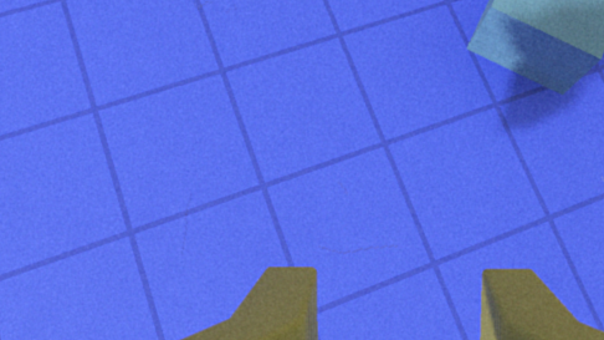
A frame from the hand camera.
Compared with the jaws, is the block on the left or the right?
right
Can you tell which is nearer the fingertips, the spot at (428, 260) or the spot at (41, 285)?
spot at (428, 260)
